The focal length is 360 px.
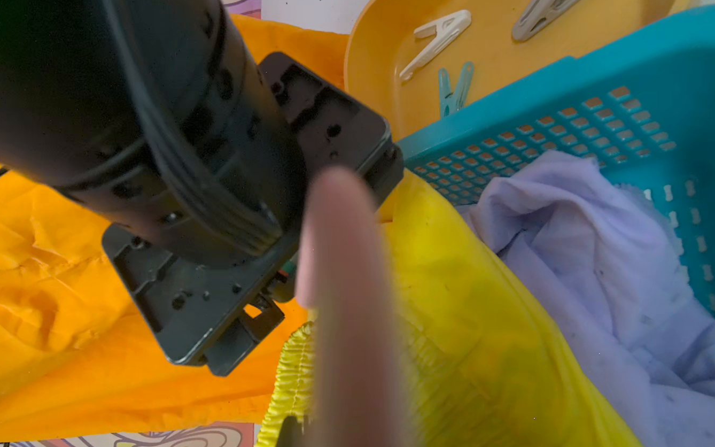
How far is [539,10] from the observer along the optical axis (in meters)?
0.295

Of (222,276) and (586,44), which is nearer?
(222,276)

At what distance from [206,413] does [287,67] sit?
1.535 feet

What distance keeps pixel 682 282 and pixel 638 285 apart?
1.05 inches

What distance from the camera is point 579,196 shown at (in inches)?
7.60

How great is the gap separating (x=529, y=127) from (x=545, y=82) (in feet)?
0.091

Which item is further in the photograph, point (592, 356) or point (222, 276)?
point (592, 356)

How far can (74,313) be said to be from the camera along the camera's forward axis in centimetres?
28.6

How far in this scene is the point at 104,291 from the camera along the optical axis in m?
0.301

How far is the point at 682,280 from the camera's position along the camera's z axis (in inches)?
7.72

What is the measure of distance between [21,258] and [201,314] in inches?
9.94

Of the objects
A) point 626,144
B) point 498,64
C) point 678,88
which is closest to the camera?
point 678,88

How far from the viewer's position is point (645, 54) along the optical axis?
6.74 inches

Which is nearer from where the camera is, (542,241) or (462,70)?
(542,241)

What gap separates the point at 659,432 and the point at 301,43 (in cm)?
36.9

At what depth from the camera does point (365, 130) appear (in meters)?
0.115

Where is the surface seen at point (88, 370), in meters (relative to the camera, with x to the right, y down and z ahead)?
(-0.300, 0.153, 0.352)

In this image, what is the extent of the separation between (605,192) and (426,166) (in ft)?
0.357

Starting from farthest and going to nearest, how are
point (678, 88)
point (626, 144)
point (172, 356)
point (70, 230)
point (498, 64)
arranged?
point (498, 64) > point (70, 230) > point (626, 144) > point (678, 88) > point (172, 356)

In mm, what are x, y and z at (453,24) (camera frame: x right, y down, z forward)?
(83, -168, 349)

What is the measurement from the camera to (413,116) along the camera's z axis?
1.278ft

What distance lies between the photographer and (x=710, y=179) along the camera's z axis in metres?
0.231

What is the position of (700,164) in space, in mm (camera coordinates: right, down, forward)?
(184, -30, 231)
